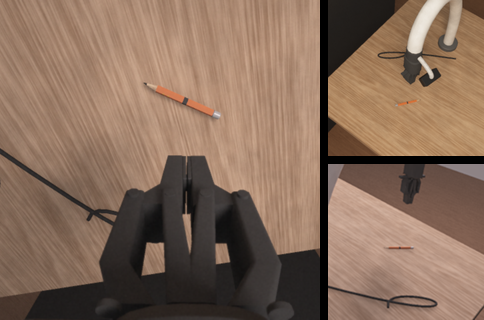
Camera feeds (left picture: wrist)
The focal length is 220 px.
How far away from the viewer does the pencil near (185, 101) sit?
A. 55.1 centimeters
B. 27.5 centimeters
B
How far away from the viewer does point (200, 21) sit?
A. 4.3 centimeters
B. 13.6 centimeters
C. 24.1 centimeters
D. 7.7 centimeters
C
How far away from the viewer does point (117, 174) sit?
A. 34.8 centimeters
B. 52.5 centimeters
A
How far away from the viewer does point (235, 189) sit?
A. 97.1 centimeters
B. 33.9 centimeters
C. 57.3 centimeters
B
How far away from the viewer does point (149, 128) sit?
A. 65.3 centimeters
B. 30.6 centimeters
C. 139.1 centimeters
B
How far away from the viewer does point (192, 76) sit?
A. 210.4 centimeters
B. 26.9 centimeters
C. 105.9 centimeters
D. 53.3 centimeters
B
From the camera, how far is point (261, 180)?
A. 32.6 centimeters
B. 57.4 centimeters
A
Judging from the image, how far is the pencil near (185, 101) from point (149, 128)?
A. 10.0 centimeters
B. 4.2 centimeters
C. 6.4 centimeters
D. 2.7 centimeters
C
